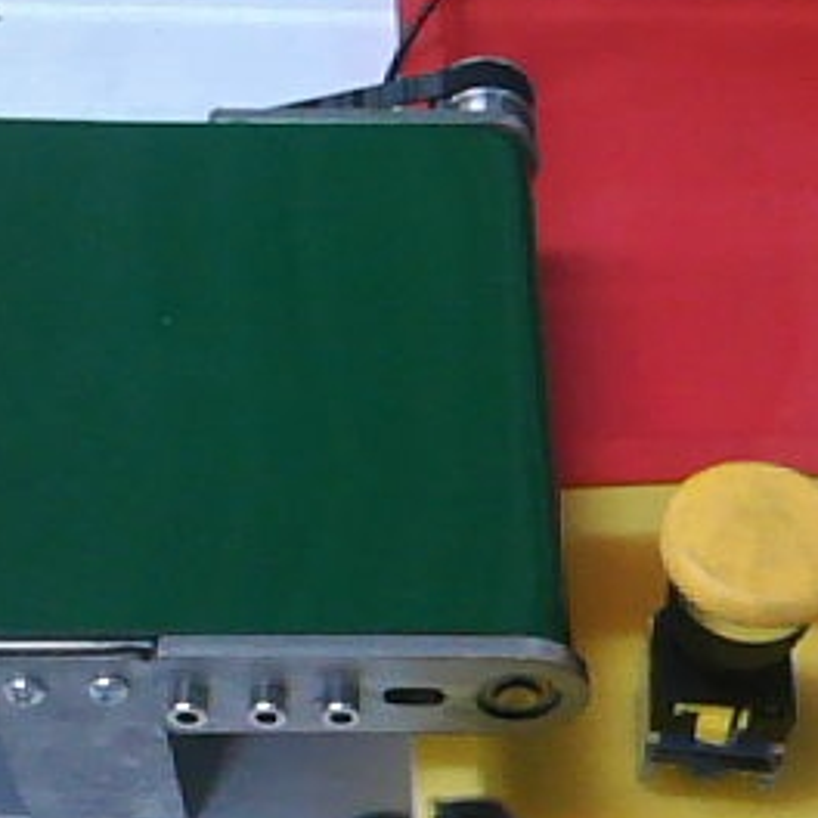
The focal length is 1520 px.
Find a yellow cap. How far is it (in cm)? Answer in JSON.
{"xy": [754, 534], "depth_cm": 28.8}
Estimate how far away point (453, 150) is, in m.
0.365
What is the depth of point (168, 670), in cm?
28.2
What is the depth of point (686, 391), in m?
0.413
